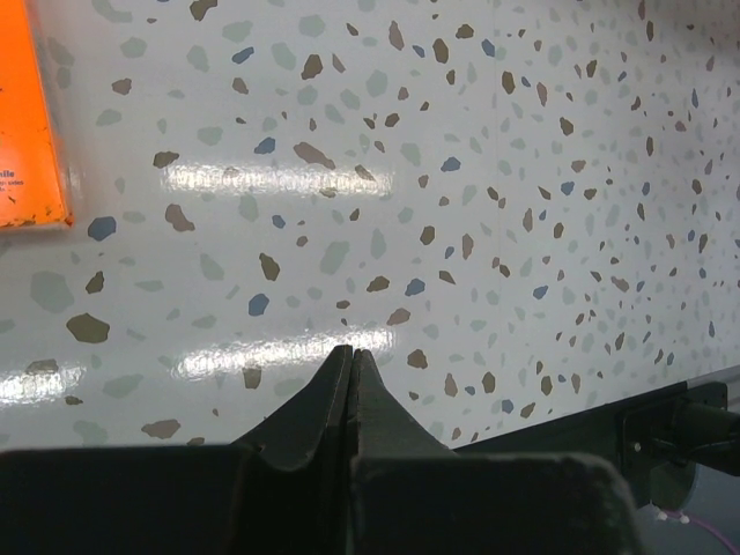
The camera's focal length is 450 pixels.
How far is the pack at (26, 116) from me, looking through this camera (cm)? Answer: about 20.1 cm
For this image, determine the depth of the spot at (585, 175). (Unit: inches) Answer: about 17.0 in
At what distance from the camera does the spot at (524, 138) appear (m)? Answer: about 0.395 m
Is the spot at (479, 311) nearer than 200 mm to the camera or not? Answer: nope
